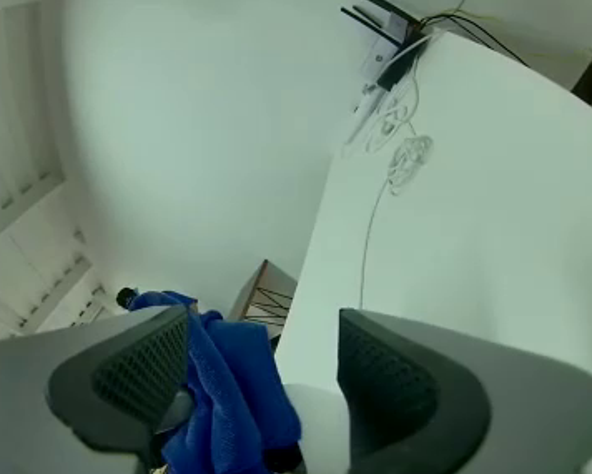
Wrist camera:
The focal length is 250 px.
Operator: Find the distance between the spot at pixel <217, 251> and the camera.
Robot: ~1.669 m.
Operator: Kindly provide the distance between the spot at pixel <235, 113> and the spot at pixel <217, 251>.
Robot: ~0.998 m.
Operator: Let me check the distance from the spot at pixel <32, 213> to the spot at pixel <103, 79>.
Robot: ~1.629 m.
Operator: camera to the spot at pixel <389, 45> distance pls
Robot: ~0.480 m.
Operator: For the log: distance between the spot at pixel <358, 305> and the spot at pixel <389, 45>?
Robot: ~0.573 m.
